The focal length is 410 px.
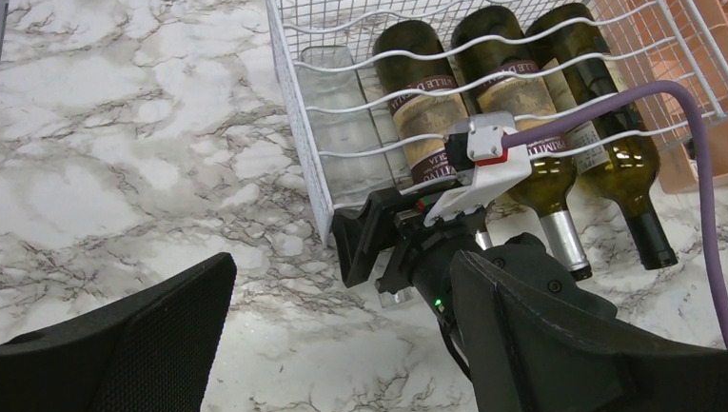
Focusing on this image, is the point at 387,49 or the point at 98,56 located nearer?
the point at 387,49

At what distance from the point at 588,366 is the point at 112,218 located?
43.9 centimetres

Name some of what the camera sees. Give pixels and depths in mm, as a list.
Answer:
- dark Primitivo bottle [422, 99]: 391 mm

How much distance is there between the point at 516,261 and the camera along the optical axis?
0.658 feet

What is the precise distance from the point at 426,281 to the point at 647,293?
0.318 metres

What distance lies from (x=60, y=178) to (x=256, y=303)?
0.232m

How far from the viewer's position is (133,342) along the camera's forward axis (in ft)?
0.269

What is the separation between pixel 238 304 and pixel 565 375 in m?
0.364

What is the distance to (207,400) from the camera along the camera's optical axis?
368 millimetres

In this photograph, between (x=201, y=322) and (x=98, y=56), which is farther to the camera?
(x=98, y=56)

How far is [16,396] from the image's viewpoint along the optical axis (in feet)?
0.178

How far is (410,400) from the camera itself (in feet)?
1.275

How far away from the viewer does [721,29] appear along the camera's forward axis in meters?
0.458

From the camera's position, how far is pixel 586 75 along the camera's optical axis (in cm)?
41.6

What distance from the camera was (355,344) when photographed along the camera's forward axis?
15.61 inches

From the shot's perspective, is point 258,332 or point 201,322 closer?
point 201,322

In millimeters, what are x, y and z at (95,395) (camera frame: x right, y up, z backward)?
(-46, -33, -70)

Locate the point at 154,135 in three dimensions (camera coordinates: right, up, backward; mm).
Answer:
(-219, 74, -429)
